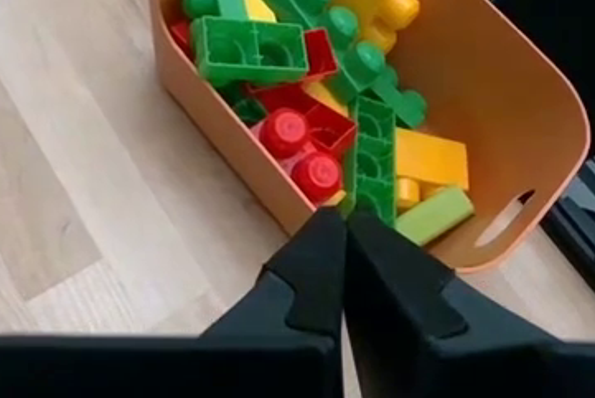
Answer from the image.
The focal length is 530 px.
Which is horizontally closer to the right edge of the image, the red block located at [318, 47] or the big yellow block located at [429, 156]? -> The big yellow block.
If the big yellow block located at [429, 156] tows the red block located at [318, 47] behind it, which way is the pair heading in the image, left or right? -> Right.
